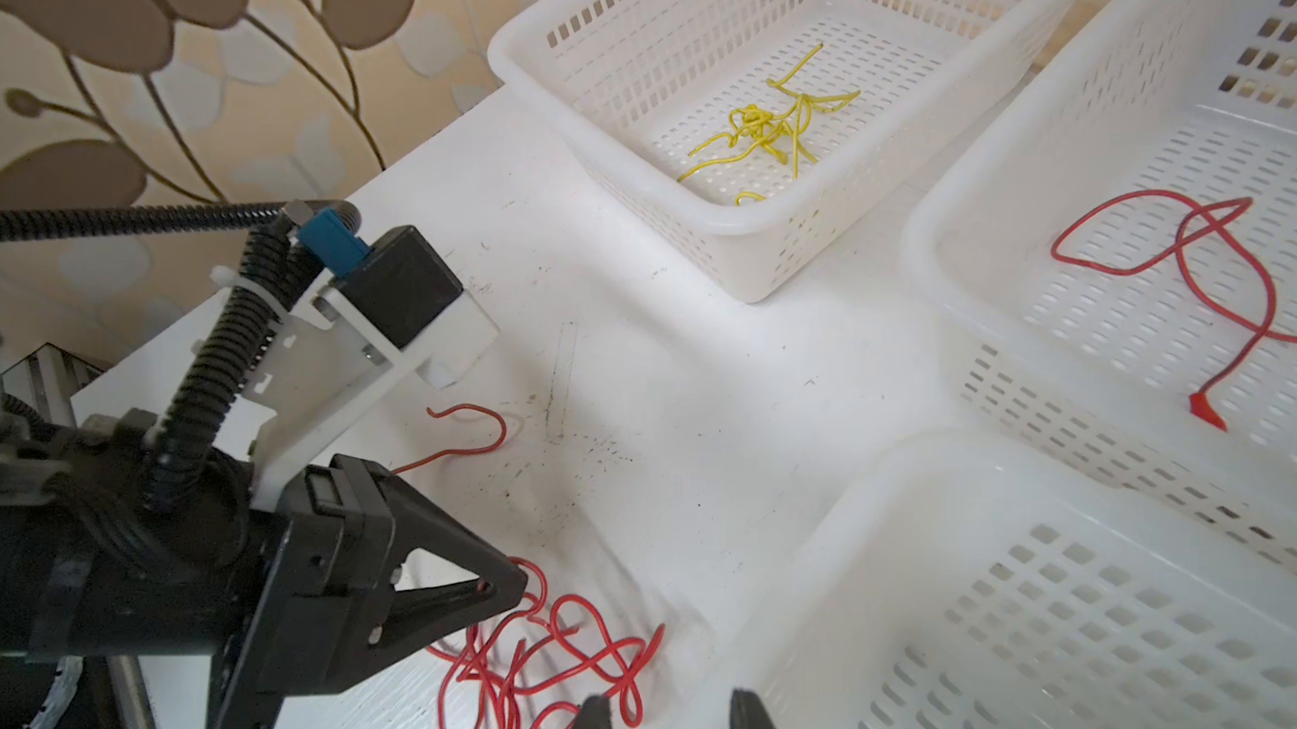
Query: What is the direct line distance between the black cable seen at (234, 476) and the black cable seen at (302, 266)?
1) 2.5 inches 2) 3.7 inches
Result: 1
